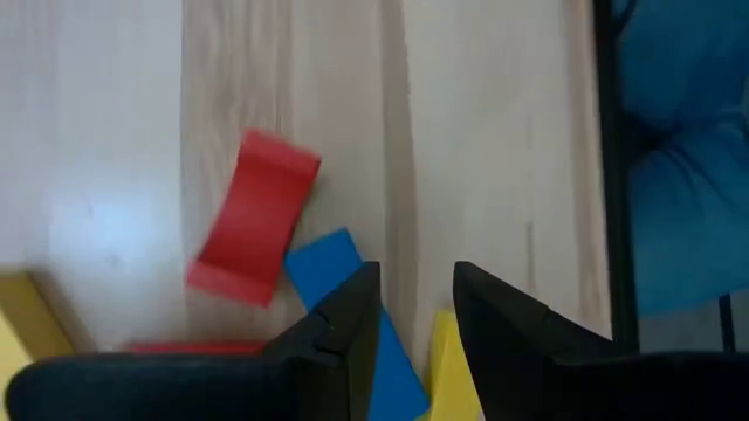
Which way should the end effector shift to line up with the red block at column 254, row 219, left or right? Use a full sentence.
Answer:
From the hand's current position, the red block at column 254, row 219 is to the left.
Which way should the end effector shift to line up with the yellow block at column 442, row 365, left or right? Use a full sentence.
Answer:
From the hand's current position, the yellow block at column 442, row 365 is to the right.
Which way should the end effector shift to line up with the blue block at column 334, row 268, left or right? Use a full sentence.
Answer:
From the hand's current position, the blue block at column 334, row 268 is to the left.
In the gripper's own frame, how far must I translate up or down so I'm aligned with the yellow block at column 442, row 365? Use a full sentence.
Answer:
The TCP, moving up or down in the end effector's frame to center on the yellow block at column 442, row 365, needs to go 7.6 cm down.
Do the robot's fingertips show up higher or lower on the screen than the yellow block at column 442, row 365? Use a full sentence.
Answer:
In the photo, the robot's fingertips appear higher than the yellow block at column 442, row 365.
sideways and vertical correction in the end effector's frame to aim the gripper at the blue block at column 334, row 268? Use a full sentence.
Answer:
To line the gripper up with the blue block at column 334, row 268 in its own frame, it should move 2.9 cm left and 2.2 cm down.
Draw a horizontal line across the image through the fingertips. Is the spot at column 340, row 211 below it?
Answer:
No.
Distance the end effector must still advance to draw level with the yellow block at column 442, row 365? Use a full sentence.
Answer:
The along-axis distance from the fingertips to the yellow block at column 442, row 365 works out to 5.1 cm.
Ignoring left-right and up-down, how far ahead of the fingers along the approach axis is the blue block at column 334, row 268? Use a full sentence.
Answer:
For the fingertips to be even with the blue block at column 334, row 268, the arm must advance 4.9 cm.
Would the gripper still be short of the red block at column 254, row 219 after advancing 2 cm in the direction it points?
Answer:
yes
